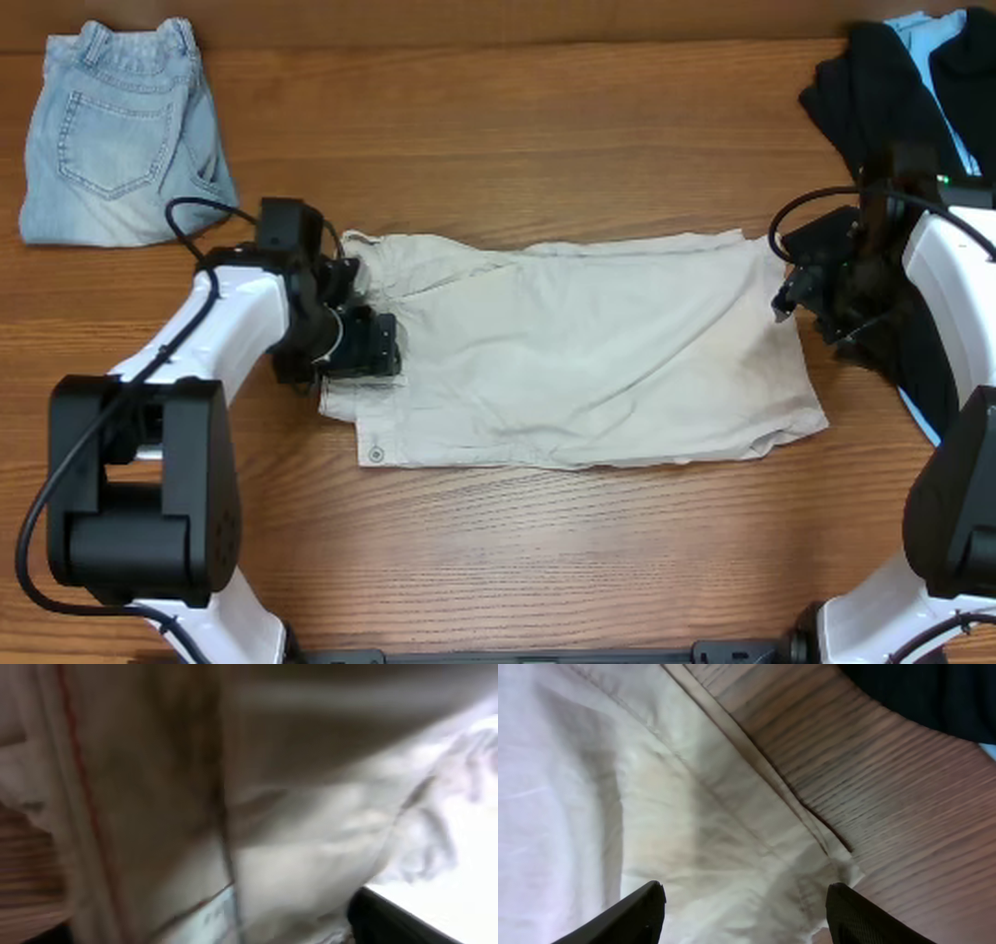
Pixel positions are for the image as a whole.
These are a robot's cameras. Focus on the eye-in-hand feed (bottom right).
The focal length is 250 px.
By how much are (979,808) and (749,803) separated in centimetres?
14.5

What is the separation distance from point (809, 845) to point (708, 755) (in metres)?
0.095

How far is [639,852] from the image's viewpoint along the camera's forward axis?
19.5 cm

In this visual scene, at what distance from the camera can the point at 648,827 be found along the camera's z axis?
0.601 ft

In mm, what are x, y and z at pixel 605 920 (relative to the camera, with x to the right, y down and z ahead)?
(-35, 30, 63)

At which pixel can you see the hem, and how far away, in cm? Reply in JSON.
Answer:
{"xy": [764, 775], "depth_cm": 15.8}

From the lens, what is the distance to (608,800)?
17.6 centimetres

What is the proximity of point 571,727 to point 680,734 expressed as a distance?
0.223ft

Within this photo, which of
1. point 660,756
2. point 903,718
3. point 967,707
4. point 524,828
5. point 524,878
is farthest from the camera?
point 524,878

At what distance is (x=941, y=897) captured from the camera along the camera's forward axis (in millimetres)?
193

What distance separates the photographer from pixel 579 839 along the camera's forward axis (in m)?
0.193

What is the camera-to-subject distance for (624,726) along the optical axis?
0.494 ft

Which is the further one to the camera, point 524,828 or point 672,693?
point 524,828

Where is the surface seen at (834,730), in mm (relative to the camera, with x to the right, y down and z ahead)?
(51, -41, 143)

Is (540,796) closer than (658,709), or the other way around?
(658,709)

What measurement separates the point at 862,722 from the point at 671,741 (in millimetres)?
111

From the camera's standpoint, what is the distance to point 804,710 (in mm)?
139

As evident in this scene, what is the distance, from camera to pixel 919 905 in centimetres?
19.9
